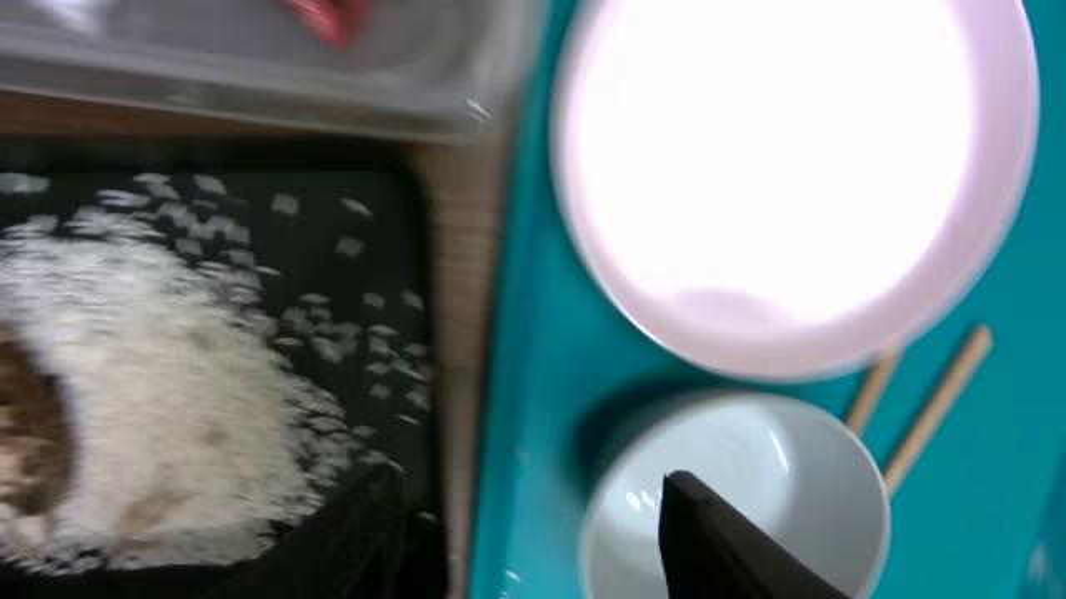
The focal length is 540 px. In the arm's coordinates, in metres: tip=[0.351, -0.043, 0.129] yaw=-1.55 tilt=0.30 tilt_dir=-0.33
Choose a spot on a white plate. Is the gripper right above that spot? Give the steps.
White plate: pixel (793, 138)
Where the gripper would land: (498, 330)
Offset right in the image ≈ 0.119 m
Offset up in the image ≈ 0.078 m
Image right, in the arm's axes = (cos(yaw), sin(yaw)) = (cos(-1.55), sin(-1.55)) = (0.021, -1.000)
Image up, in the arm's axes = (-sin(yaw), cos(yaw)) = (1.000, 0.021)
Move = offset right × image right + offset up × image up = 0.119 × (0.021, -1.000) + 0.078 × (1.000, 0.021) = (0.080, -0.117) m
Target = tip + move = (0.351, -0.043) + (0.080, -0.117) = (0.431, -0.160) m
Length of the move = √(0.080² + (-0.117)²) = 0.142 m
Lined up (within 0.02 m)? 0.142 ≥ 0.02, so no
